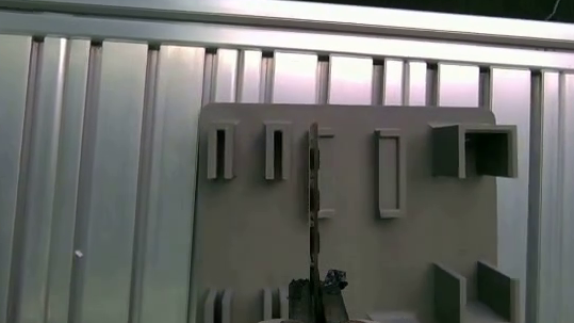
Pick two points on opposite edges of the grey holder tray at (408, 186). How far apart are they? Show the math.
True size ≈ 20.7 cm
Edge pixels: (196, 219), (495, 225)
Size in the image = √((495 - 196)² + (225 - 219)²) = 299 px
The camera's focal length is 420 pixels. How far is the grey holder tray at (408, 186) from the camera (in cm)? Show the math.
Distance = focal length · true size / size in the image = 420 · 20.7 / 299 = 29.1 cm
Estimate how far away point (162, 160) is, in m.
0.287
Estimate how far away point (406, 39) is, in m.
0.304
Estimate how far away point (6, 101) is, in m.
0.282
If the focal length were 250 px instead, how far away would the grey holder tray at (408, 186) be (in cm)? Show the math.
Distance = focal length · true size / size in the image = 250 · 20.7 / 299 = 17.3 cm
